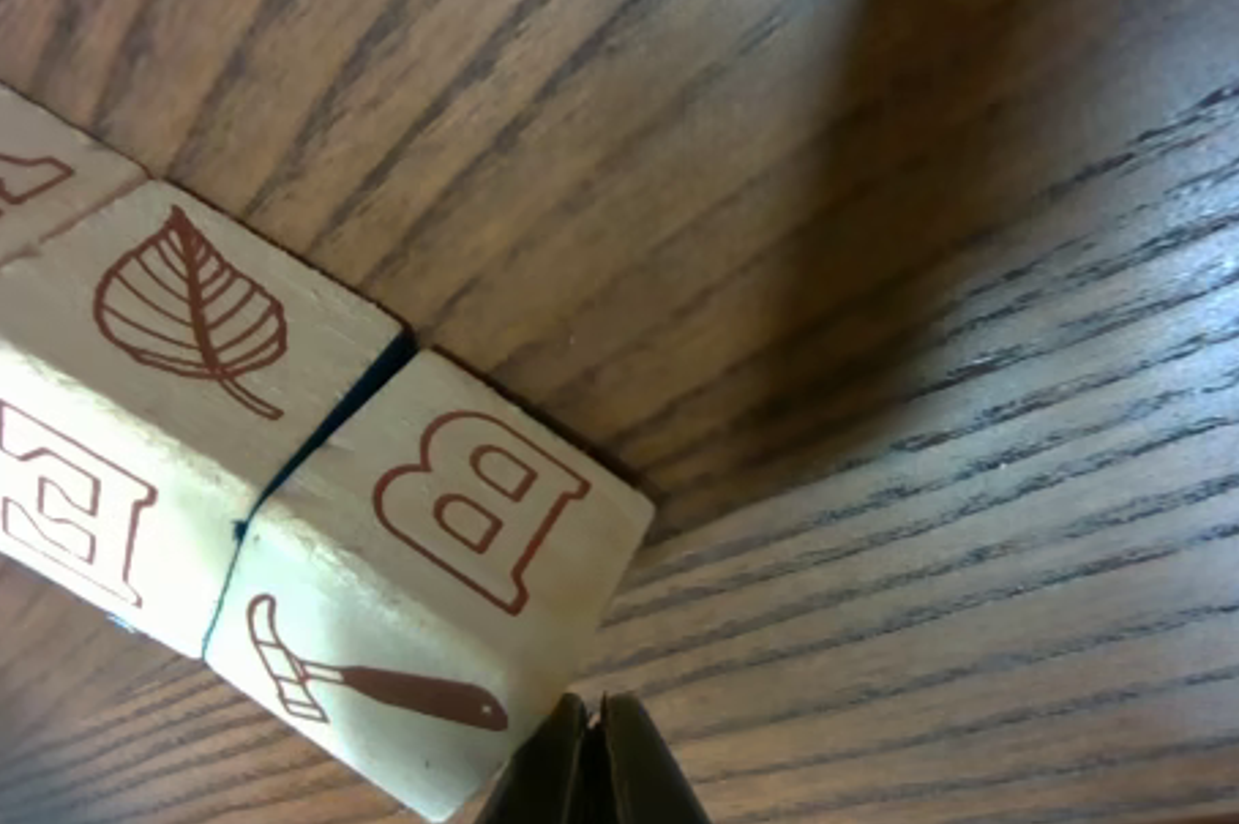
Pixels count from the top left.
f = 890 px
[INFO] the B-and-hammer cube @ (448, 598) grasp width (centimeters): 3.2
[INFO] the B-and-hammer cube @ (448, 598)–the leaf-and-E cube @ (132, 407) distance (centimeters): 3.3
